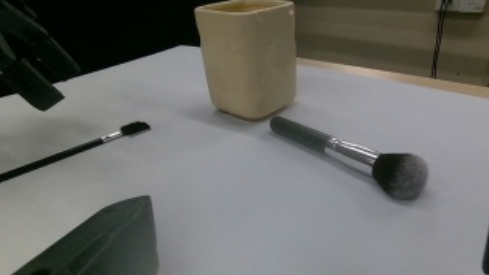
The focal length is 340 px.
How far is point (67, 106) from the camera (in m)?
0.432
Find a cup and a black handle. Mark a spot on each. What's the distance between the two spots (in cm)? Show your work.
Cup: pixel (246, 27), depth: about 30.6 cm
Black handle: pixel (306, 135), depth: about 30.7 cm
Difference across the image: about 11.3 cm
Depth difference = 30.7 - 30.6 = 0.1 cm
Total distance = sqrt(difference across the image^2 + depth difference^2) = sqrt(11.3^2 + 0.1^2) = 11.3 cm
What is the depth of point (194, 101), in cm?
42.5
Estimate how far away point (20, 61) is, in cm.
26.8
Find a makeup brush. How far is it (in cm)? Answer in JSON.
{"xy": [396, 170], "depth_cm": 24.1}
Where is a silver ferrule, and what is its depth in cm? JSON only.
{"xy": [356, 156], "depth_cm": 27.1}
